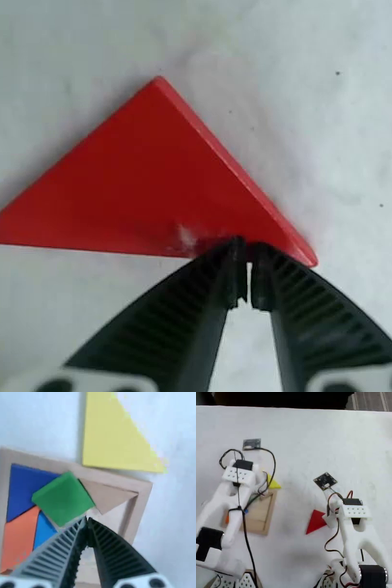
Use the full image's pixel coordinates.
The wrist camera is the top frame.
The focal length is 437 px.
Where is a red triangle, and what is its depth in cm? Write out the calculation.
Position in the image: (142, 186)
Edges: (145, 253), (157, 78)
Span in pixels = √((157 - 145)² + (253 - 78)²) = 175 px
Physical span ≈ 4.8 cm
Distance = focal length · physical span / span in pixels = 437 · 4.8 / 175 = 12.0 cm
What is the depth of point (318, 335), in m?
0.088
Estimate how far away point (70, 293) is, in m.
0.133
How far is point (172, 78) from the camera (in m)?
0.114
